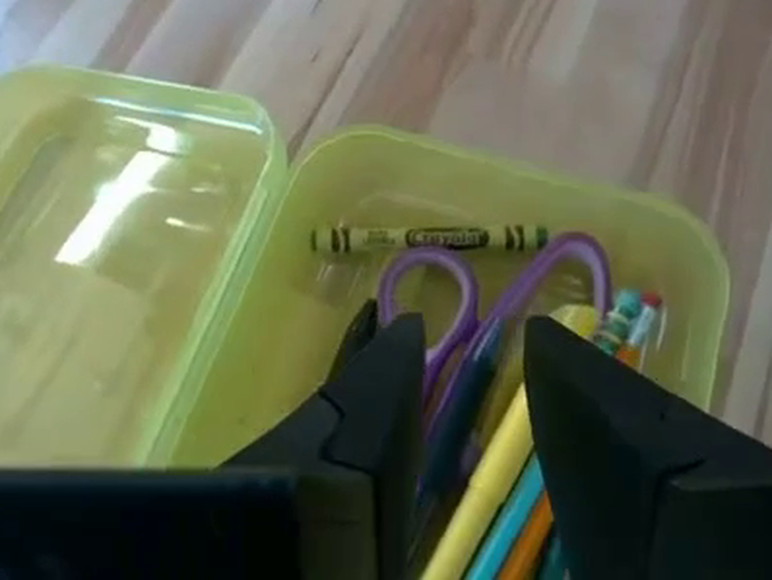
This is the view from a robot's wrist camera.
In end-effector coordinates, the vertical delta from the gripper's pointing axis to the tray seen at [383, 148] is one centimetre up.
The forward distance from the fingertips along the approach axis to the green crayon seen at [427, 239] is eleven centimetres.
With respect to the fingers, the green crayon seen at [427, 239] is located on the left.
The along-axis distance from the fingertips to the tray seen at [383, 148] works out to eleven centimetres.
